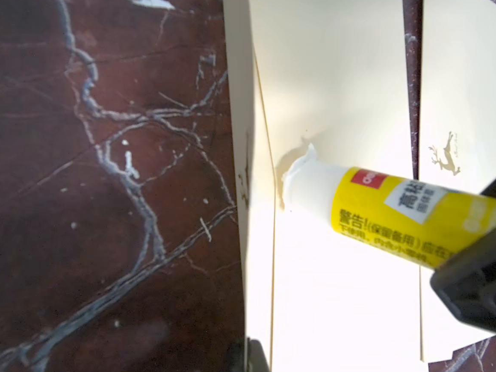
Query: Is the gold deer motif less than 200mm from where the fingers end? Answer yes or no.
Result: yes
